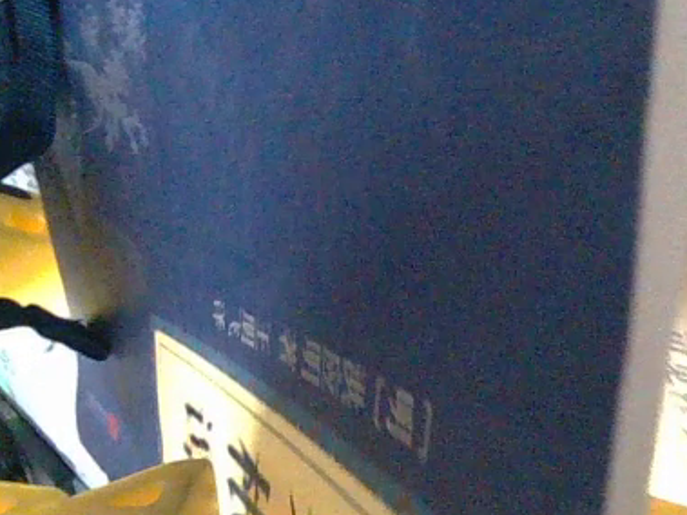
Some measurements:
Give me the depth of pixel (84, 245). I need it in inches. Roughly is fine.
6 in
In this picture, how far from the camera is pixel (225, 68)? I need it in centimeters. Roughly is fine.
9 cm
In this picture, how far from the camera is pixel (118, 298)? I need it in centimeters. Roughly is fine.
15 cm
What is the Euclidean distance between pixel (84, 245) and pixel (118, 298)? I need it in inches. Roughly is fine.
1 in
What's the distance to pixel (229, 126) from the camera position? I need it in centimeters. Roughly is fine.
10 cm
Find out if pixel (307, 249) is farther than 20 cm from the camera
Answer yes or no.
No
